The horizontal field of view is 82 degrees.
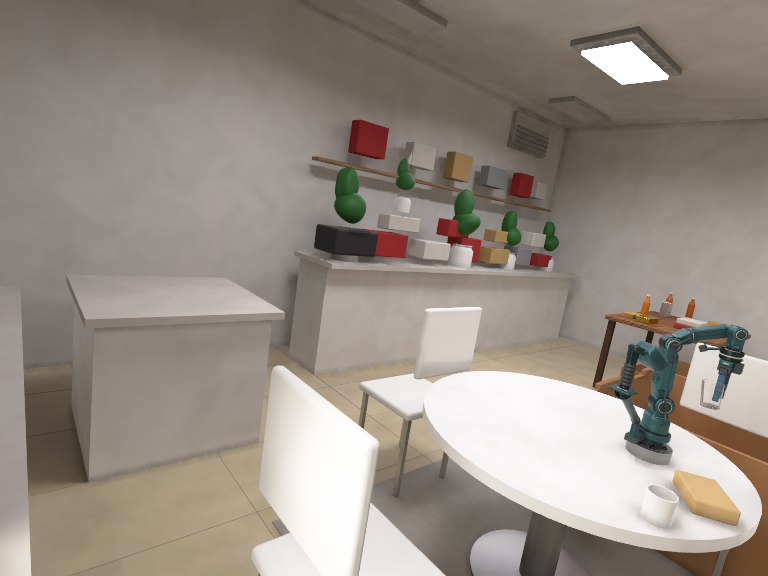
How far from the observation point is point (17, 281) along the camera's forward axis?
296.0cm

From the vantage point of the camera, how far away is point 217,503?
207.0 centimetres

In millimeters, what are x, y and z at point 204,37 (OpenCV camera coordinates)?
(-1363, -1902, 3329)

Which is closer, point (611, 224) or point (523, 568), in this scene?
point (523, 568)

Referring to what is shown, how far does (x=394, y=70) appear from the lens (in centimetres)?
446.9

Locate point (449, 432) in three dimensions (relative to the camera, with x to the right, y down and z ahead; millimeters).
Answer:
(236, 521, 1581)

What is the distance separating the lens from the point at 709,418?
2.93m

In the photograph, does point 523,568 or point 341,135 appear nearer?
point 523,568

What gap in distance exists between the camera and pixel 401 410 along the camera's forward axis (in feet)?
7.31

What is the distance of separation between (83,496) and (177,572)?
66.7cm

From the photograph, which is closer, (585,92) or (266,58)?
(266,58)

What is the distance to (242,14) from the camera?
345.8cm

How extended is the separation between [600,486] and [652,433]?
0.38 m

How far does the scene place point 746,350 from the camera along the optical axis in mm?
4988

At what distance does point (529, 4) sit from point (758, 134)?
11.743 feet

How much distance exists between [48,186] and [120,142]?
0.55 m

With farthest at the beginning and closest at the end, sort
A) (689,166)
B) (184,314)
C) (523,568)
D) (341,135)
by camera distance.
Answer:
(689,166) > (341,135) > (184,314) > (523,568)

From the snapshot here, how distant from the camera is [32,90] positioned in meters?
2.79

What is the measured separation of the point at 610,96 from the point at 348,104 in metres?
3.00

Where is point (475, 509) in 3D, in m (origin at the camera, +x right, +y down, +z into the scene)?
(0.481, 1.163, 2.302)

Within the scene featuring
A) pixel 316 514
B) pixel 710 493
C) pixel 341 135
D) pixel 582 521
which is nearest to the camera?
pixel 316 514

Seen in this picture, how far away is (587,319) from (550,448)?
5.35m

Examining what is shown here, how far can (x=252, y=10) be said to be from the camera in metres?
3.50
